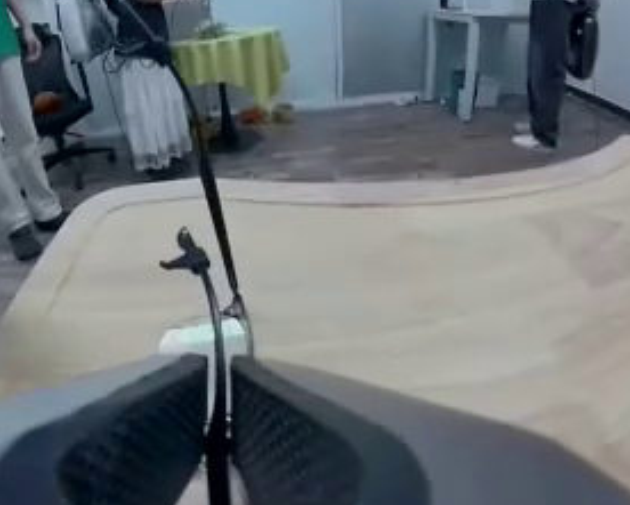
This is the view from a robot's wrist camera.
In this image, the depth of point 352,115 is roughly 2.655 m.
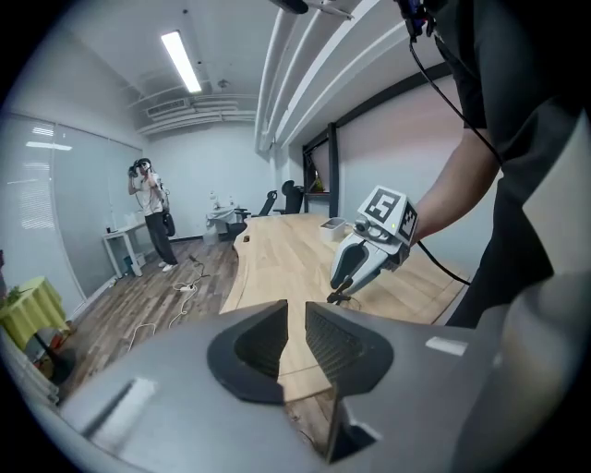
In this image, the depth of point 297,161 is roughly 2.345 m.
